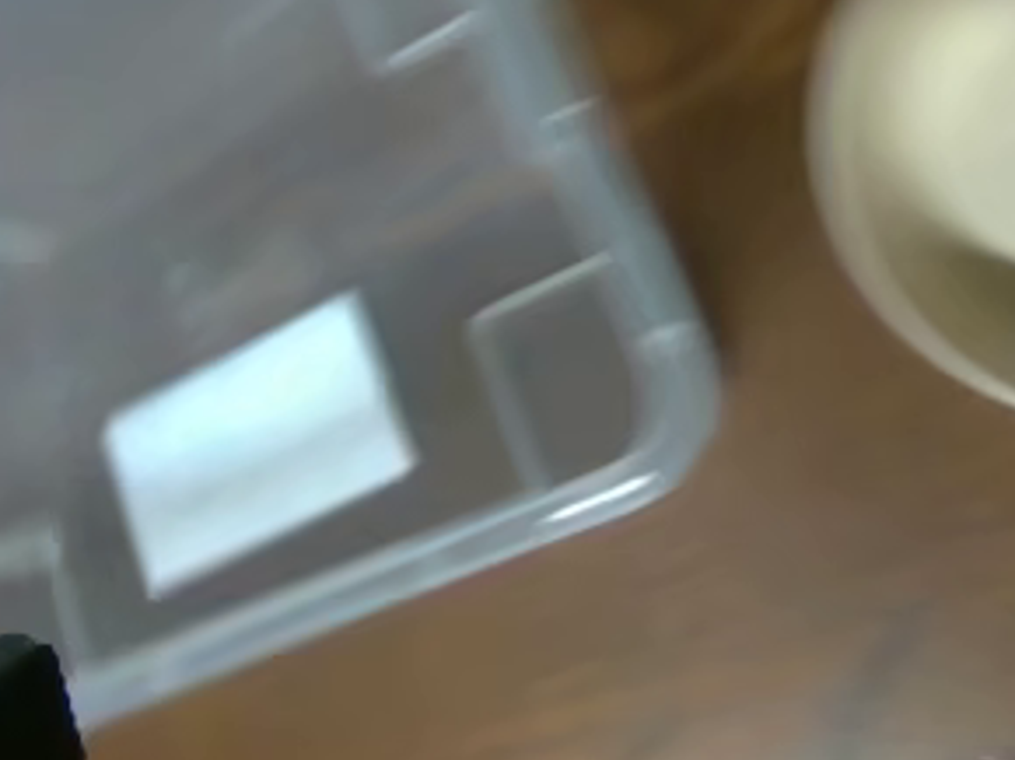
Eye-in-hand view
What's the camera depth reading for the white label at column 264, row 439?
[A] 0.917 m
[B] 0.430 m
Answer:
B
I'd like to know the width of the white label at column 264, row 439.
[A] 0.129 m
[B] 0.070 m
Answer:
B
